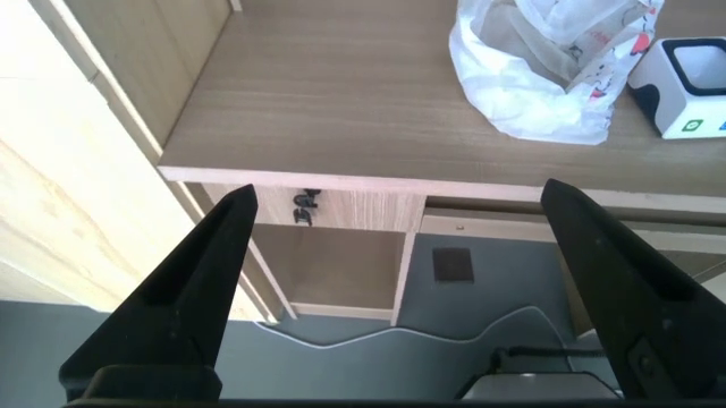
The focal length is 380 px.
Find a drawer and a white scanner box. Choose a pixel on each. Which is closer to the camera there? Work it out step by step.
Drawer: pixel (352, 210), depth ~ 50.0 cm
White scanner box: pixel (676, 81), depth ~ 41.9 cm
Depths: 41.9 < 50.0
Closer: white scanner box
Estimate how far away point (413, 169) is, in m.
0.42
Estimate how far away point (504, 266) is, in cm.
111.3
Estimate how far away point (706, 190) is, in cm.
40.8
